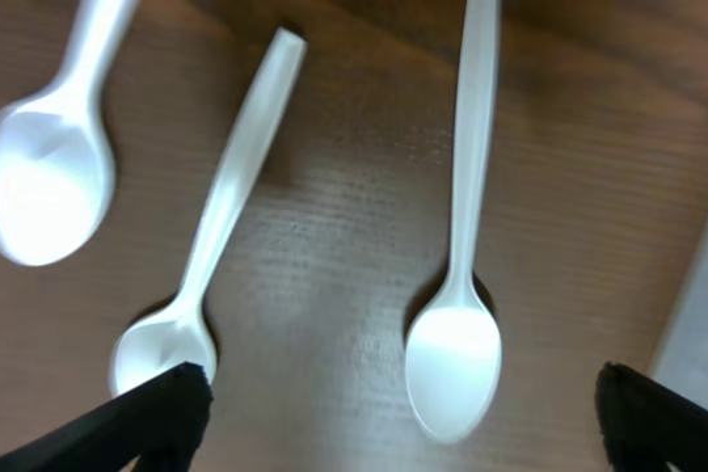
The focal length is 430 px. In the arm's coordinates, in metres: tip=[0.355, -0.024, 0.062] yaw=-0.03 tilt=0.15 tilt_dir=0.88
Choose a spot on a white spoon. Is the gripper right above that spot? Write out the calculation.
White spoon: at (46, 165)
Where the gripper would land: (379, 265)
Offset right in the picture ≈ -0.107 m
Offset up in the picture ≈ 0.039 m
Picture right, in the arm's axes = (cos(yaw), sin(yaw)) = (cos(-0.03), sin(-0.03)) = (1.000, -0.030)
Picture up, in the arm's axes = (-sin(yaw), cos(yaw)) = (0.030, 1.000)
Move = offset right × picture right + offset up × picture up = -0.107 × (1.000, -0.030) + 0.039 × (0.030, 1.000) = (-0.106, 0.042) m
Goal = tip + move = (0.355, -0.024) + (-0.106, 0.042) = (0.249, 0.018) m
Length of the move = √((-0.106)² + 0.042²) = 0.114 m
Lined up (within 0.02 m)? 0.114 ≥ 0.02, so no
